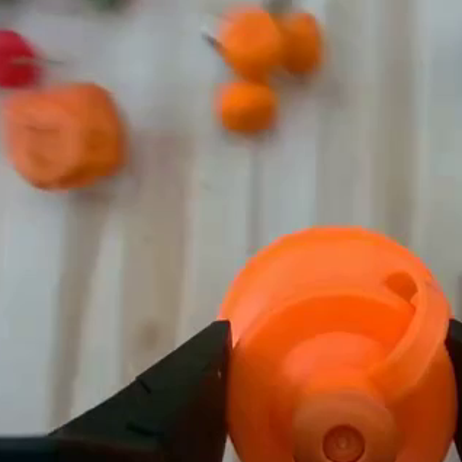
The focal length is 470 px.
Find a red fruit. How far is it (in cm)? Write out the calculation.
Location: (9, 61)
Opposite edges: (10, 31), (10, 87)
Apparent span = 87 - 31 = 56 px
Actual span ~ 3.7 cm
Depth = focal length * actual span / apparent span = 470 * 3.7 / 56 = 31.1 cm
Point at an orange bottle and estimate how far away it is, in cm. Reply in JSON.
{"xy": [342, 390], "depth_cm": 7.8}
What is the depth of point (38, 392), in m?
0.33
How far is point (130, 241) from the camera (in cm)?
33.9
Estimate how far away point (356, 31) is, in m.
0.37
